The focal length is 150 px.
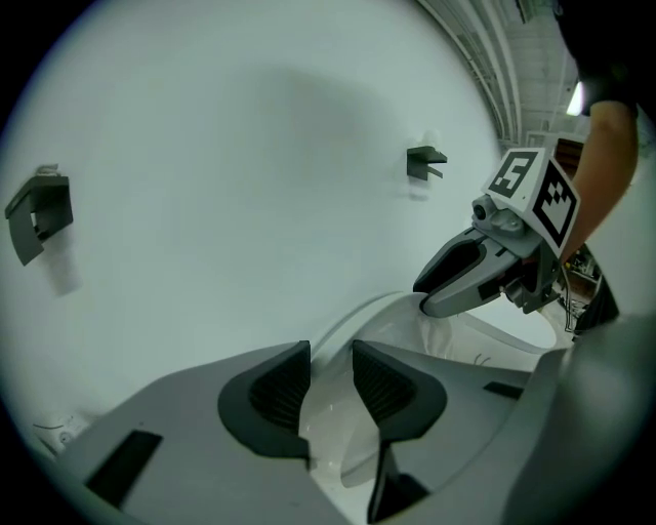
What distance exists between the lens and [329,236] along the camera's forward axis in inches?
16.10

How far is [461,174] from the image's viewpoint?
0.744 meters

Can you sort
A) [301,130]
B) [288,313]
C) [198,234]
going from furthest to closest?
1. [288,313]
2. [301,130]
3. [198,234]

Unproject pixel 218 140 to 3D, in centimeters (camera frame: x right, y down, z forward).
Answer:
(-20.7, -23.1, 20.7)

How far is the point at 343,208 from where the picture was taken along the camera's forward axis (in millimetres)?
405

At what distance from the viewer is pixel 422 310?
0.147m

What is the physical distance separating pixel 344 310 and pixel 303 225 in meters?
0.334

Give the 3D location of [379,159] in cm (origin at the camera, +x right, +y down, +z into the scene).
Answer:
(15.3, -32.2, 41.0)

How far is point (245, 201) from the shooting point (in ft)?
0.906

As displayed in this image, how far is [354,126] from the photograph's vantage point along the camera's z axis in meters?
0.333

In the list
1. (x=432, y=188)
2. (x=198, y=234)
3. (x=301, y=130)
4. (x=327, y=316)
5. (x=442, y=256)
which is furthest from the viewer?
(x=432, y=188)

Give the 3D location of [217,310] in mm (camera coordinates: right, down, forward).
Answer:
(-261, 107, 308)

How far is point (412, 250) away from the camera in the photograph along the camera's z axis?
0.653m

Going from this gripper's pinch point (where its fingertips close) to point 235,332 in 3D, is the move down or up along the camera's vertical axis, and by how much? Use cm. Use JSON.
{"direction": "down", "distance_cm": 12.4}

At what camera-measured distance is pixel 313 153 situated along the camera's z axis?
0.311 meters

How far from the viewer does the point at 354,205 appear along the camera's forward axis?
1.374ft

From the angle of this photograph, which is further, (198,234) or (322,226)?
(322,226)

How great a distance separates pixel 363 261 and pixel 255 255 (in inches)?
13.16

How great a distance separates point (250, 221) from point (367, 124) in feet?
1.371

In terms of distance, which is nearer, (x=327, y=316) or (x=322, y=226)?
(x=322, y=226)

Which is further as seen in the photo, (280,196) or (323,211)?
(323,211)

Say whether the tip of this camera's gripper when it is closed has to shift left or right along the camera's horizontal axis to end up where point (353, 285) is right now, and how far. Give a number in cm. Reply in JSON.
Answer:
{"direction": "right", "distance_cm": 7.2}

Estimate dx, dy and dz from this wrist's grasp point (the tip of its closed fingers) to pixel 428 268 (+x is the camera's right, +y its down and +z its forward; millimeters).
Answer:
(126, -48, 79)

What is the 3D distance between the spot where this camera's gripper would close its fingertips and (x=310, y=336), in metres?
0.432

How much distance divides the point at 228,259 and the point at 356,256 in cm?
35.6

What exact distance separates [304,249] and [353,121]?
37.2cm

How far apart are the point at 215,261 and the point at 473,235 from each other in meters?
0.435
